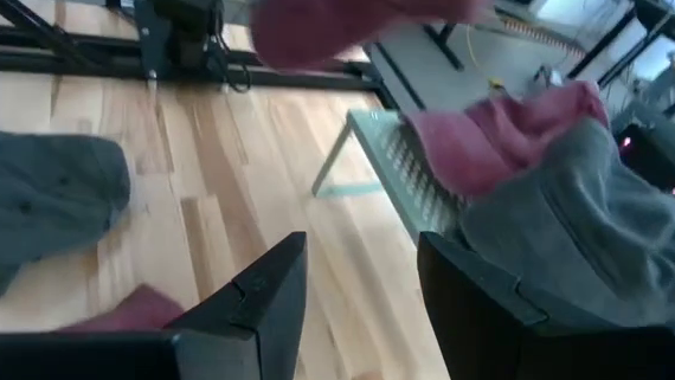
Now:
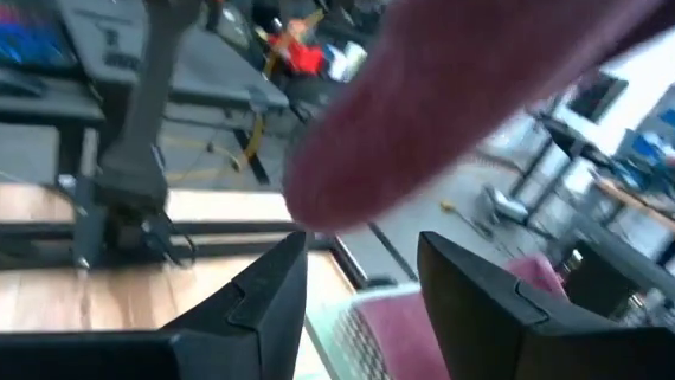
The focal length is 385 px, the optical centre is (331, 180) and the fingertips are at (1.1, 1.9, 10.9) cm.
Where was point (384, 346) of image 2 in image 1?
[429, 150]
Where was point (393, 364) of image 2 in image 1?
[436, 162]
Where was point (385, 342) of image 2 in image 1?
[430, 144]
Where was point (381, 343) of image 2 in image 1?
[427, 144]
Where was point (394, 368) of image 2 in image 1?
[437, 166]
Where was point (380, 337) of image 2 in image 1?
[426, 139]
